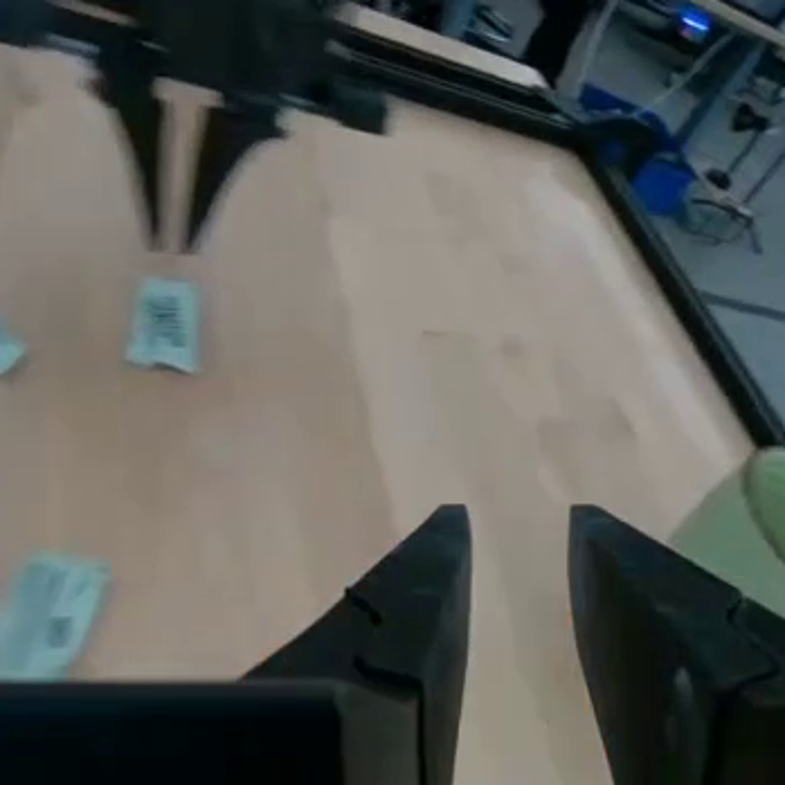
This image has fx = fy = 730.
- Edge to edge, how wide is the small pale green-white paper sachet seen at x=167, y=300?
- 3.0 centimeters
